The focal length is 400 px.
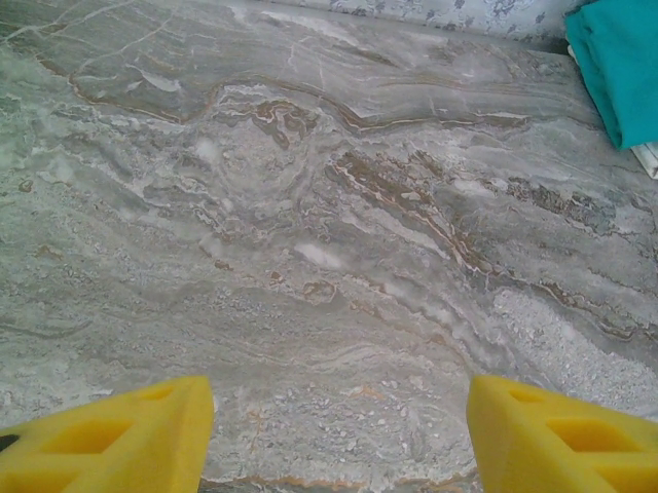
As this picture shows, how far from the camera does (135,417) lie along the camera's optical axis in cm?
7.1

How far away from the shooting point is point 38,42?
288mm

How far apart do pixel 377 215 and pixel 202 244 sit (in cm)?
12.8

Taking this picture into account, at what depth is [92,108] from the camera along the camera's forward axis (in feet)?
0.907

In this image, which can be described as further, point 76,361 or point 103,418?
point 76,361

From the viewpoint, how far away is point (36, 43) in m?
0.287

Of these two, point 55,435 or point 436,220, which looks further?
point 436,220

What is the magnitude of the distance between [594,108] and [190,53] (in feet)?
1.423

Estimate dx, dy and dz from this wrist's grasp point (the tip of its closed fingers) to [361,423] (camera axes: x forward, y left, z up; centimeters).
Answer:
(14.0, -1.5, -6.7)

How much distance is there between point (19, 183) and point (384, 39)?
0.336 metres

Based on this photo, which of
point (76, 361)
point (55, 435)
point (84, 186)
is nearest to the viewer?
point (55, 435)

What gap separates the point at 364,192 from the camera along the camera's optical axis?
310 mm

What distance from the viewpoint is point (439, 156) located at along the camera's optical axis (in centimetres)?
35.0

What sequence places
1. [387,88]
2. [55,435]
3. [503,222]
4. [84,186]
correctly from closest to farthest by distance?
[55,435] → [84,186] → [503,222] → [387,88]

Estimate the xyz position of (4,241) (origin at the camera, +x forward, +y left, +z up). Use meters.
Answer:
(0.224, 0.185, 0.003)

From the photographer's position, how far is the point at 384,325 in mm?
265

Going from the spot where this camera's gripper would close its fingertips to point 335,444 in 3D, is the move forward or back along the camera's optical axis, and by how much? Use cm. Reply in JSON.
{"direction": "forward", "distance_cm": 13.2}

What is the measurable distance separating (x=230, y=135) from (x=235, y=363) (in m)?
0.166

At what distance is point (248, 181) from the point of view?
0.285m

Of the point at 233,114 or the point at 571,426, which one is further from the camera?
the point at 233,114

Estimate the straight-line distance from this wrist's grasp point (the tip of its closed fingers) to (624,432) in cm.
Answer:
5.4

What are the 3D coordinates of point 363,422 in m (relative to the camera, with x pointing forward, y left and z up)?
(0.234, -0.017, -0.102)

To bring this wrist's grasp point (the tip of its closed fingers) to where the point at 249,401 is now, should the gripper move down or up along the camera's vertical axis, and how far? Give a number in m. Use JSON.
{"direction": "down", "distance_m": 0.050}

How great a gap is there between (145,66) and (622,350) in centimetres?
42.9

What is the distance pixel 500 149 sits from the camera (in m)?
0.377

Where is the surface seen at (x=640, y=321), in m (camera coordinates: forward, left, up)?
(0.329, -0.252, -0.062)

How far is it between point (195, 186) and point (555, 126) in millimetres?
366
